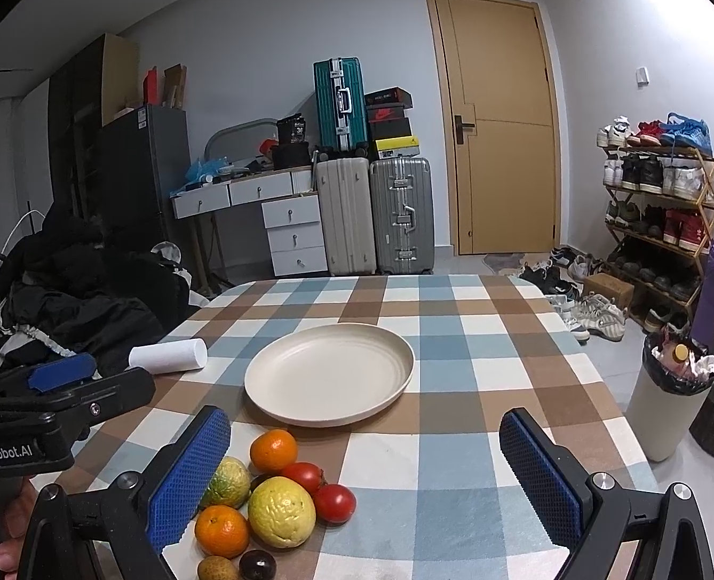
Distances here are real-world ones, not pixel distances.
What's the straight distance from the spot at pixel x=374, y=133 over to the spot at pixel x=475, y=530? Reply in plain English.

Just about 2.073 meters.

In this picture, how far from the camera is the spot at pixel x=157, y=227? Reply in plain English.

Depth: 1.928 meters.

How far away does the spot at pixel x=374, y=133 sit from the point where this was shot? Reply in plain English.

It's about 1.897 meters away.

Say how far the spot at pixel x=451, y=548 is from the spot at pixel x=169, y=465. Reply in plain English.

Best guess: 0.202 meters.

